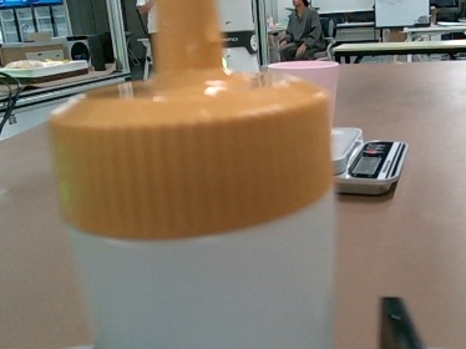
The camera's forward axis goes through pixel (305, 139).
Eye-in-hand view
Locate the cup relative to the gripper fingertips. Express the answer as x, y, z in mm on the camera axes x right, y down, z forward.
=> (30, -124, 337)
in camera coordinates (x right, y down, z forward), what is the position of the sauce? use mm.
=> (-19, 13, 85)
